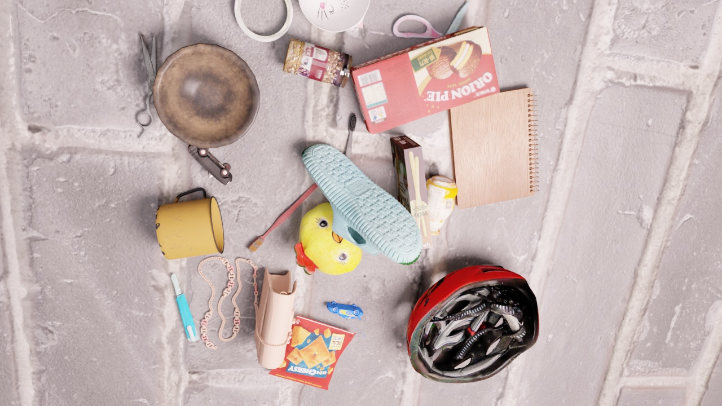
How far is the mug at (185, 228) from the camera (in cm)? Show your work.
Edge pixels: (190, 190), (190, 257)
Real size: about 11.6 cm
Apparent size = 257 - 190 = 67 px
Focal length: about 520 px
Distance = focal length * real size / apparent size = 520 * 11.6 / 67 = 90.0 cm
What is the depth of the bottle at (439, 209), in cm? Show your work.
Edge pixels: (435, 175), (438, 234)
Real size: about 11.2 cm
Apparent size = sqrt((438 - 435)^2 + (234 - 175)^2) = 59 px
Distance = focal length * real size / apparent size = 520 * 11.2 / 59 = 98.7 cm
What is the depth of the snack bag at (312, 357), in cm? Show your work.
Edge pixels: (327, 324), (299, 382)
Real size: about 13.0 cm
Apparent size = sqrt((327 - 299)^2 + (382 - 324)^2) = 64 px
Distance = focal length * real size / apparent size = 520 * 13.0 / 64 = 105.6 cm
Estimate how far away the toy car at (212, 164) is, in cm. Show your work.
Edge pixels: (188, 145), (231, 180)
Real size: about 9.5 cm
Apparent size = sqrt((231 - 188)^2 + (180 - 145)^2) = 55 px
Distance = focal length * real size / apparent size = 520 * 9.5 / 55 = 89.8 cm
